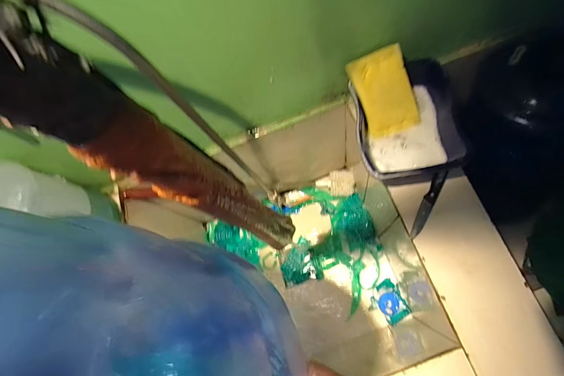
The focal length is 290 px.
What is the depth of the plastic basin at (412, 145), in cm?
50.5
